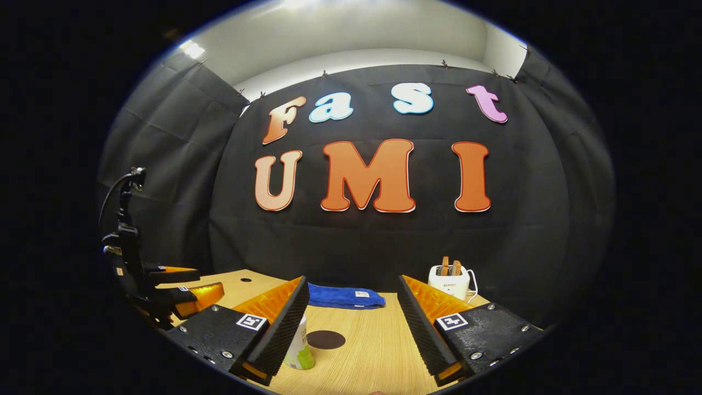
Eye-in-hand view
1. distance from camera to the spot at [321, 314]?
17.0 inches
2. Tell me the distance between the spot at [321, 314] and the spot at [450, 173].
28.2 inches
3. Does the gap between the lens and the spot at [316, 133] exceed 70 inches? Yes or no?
no
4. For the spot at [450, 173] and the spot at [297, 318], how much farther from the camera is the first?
19.2 inches
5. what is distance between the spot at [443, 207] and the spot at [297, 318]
24.0 inches
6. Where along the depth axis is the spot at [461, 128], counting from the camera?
23.3 inches
